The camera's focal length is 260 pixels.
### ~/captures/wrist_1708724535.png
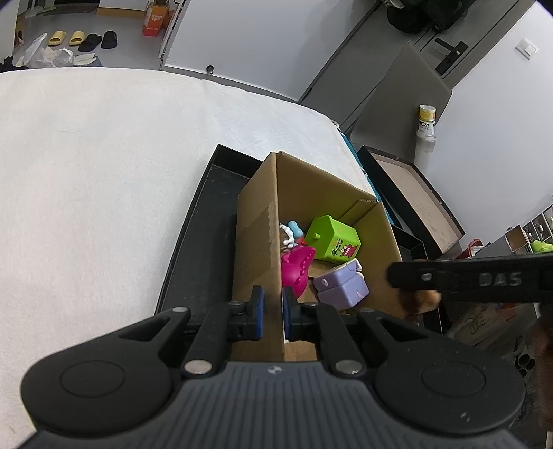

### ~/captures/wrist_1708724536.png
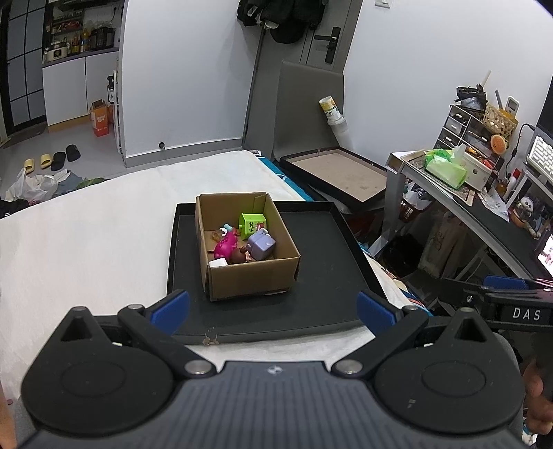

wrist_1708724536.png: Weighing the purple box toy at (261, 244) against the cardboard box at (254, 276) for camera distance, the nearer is the cardboard box.
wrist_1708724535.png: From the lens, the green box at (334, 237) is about 0.286 meters away.
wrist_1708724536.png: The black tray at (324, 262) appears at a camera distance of 0.573 meters.
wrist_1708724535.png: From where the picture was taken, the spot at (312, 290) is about 0.288 meters away.
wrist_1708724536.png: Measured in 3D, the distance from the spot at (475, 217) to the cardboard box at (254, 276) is 0.470 meters.
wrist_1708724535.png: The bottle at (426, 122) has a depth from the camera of 0.746 meters.
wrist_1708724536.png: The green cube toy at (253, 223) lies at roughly 0.546 meters from the camera.
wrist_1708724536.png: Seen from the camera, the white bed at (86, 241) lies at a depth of 0.484 meters.
